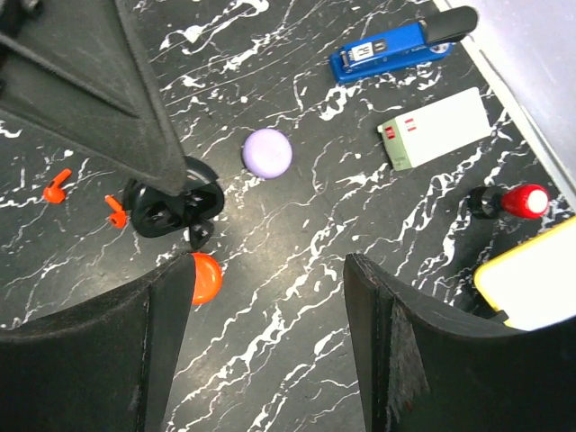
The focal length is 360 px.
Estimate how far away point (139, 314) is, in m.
0.09
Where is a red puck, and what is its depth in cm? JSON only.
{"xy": [205, 275], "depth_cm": 33.5}
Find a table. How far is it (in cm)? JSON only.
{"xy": [297, 316], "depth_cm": 38.0}
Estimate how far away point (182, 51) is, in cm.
34.7
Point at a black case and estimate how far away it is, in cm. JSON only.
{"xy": [167, 209], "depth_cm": 17.3}
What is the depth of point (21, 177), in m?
0.32
